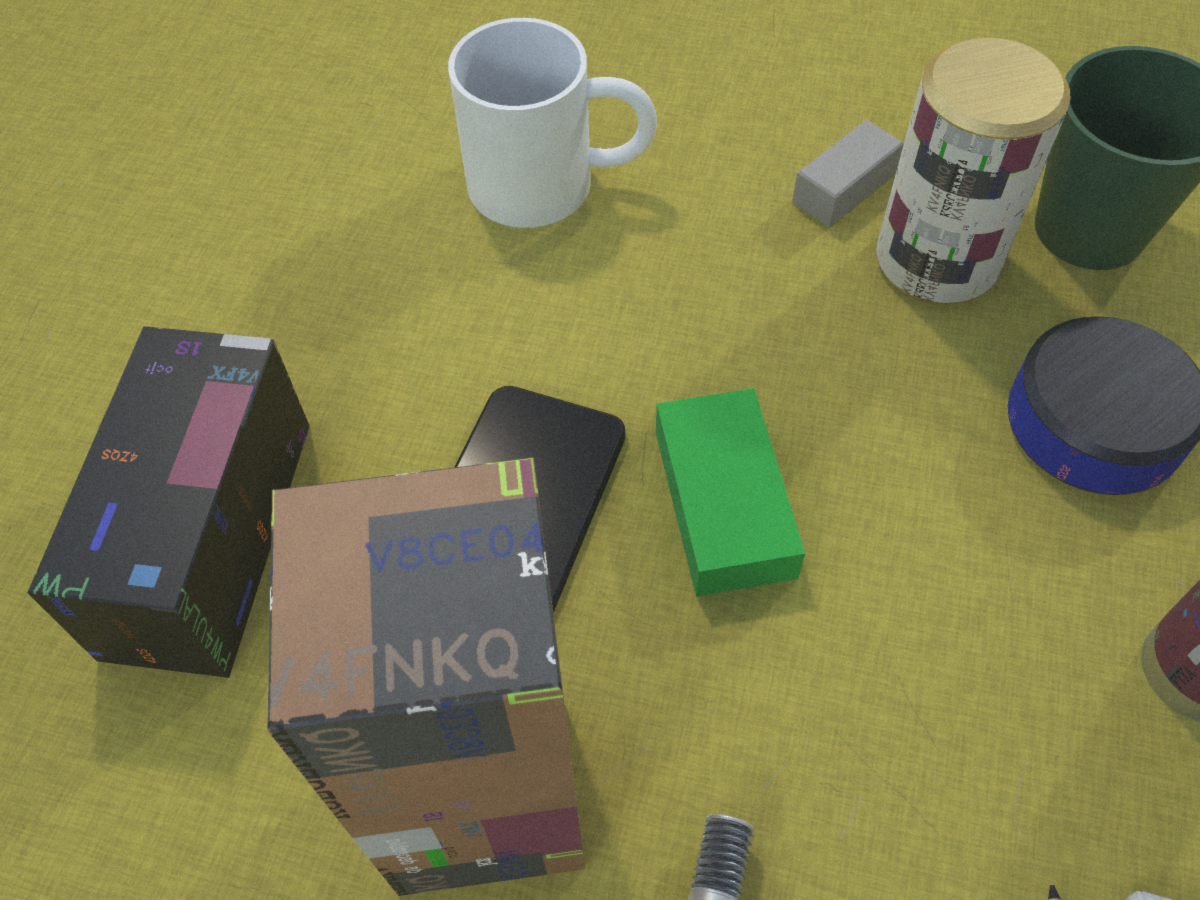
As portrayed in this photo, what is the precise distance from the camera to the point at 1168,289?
0.61 metres

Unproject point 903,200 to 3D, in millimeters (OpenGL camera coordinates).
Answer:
(150, 123, -572)

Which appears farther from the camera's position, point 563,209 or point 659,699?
point 563,209

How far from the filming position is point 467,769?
33.5cm

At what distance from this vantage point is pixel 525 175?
0.61 meters

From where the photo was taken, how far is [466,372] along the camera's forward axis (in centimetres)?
59.2

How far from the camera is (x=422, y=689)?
0.29m

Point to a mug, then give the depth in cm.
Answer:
[537, 140], 59.3 cm

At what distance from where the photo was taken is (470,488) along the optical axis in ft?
1.06

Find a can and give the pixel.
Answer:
(1106, 405)

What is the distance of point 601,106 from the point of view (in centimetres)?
69.6

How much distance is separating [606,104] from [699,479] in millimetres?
282

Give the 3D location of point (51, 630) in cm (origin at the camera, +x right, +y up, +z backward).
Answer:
(-24.6, -8.1, -52.0)

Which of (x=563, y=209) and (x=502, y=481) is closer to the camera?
(x=502, y=481)

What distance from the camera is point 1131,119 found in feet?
2.00

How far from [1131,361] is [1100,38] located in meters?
0.28

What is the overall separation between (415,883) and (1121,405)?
1.222 ft

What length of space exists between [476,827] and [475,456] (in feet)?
0.69
